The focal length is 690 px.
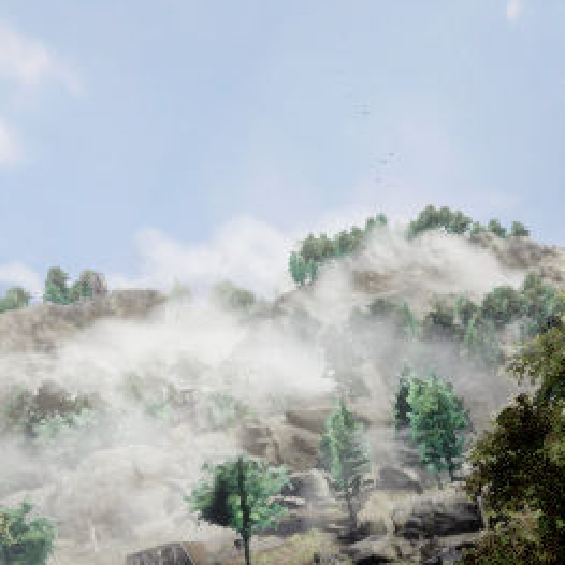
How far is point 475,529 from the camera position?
147ft

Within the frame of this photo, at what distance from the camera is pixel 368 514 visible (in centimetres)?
5237

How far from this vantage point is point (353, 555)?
45.1 meters

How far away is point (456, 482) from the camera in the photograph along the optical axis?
5113 cm

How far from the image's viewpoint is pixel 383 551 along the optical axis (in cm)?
4336

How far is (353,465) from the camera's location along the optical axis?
59.0 metres

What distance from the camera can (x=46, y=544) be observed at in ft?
188
